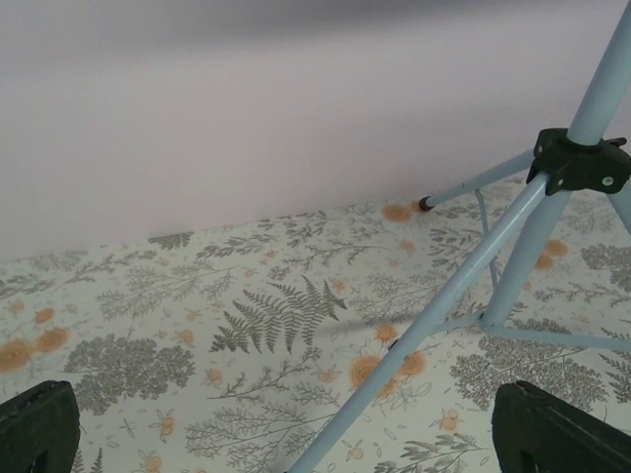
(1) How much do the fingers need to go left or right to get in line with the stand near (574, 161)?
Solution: Close to 7.1 inches right.
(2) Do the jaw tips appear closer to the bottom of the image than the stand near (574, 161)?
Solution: Yes.
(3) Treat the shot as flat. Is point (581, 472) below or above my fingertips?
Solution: In the shot, point (581, 472) is below the fingertips.
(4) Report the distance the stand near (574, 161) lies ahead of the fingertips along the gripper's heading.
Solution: Around 8.0 inches forward.
